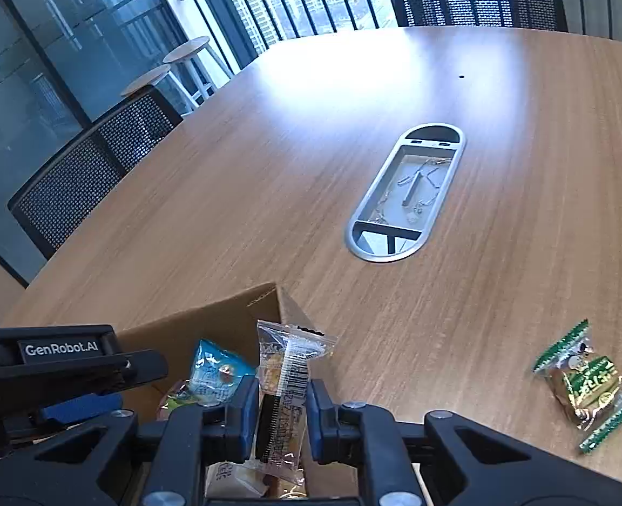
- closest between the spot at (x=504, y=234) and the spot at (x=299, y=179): the spot at (x=504, y=234)
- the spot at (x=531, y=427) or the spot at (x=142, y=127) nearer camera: the spot at (x=531, y=427)
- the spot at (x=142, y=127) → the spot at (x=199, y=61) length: 1.41 meters
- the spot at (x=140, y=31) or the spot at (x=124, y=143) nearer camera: the spot at (x=124, y=143)
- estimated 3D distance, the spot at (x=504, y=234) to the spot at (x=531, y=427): 0.19 meters
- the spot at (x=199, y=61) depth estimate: 2.01 meters
